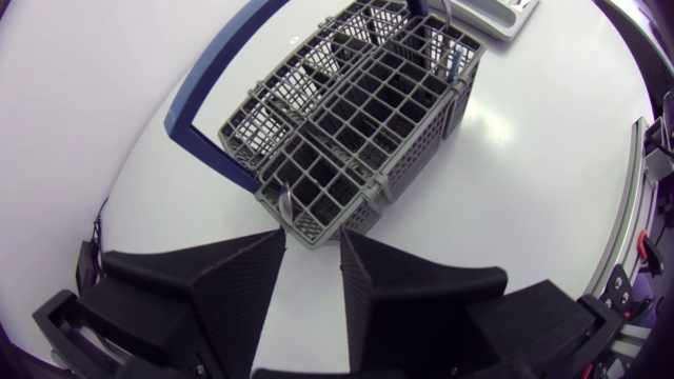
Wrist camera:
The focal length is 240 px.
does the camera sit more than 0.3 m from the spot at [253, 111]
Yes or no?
no

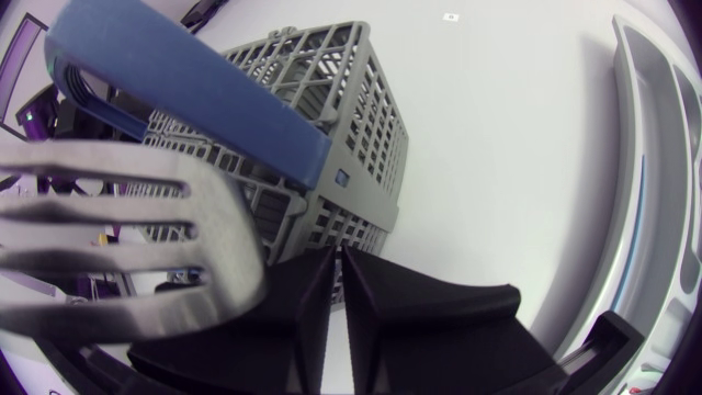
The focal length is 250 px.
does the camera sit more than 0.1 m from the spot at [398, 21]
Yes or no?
yes

